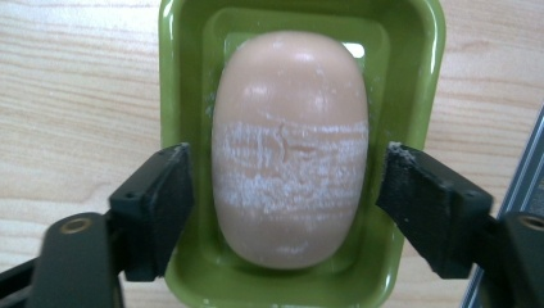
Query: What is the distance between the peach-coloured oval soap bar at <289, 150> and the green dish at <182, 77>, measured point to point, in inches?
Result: 1.8 in
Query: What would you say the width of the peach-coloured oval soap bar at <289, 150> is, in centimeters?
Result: 4.7 cm
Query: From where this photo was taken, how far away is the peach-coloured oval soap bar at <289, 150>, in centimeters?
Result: 8.0 cm
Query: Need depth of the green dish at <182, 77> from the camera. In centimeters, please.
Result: 9.6 cm
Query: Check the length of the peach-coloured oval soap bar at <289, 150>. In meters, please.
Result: 0.074 m
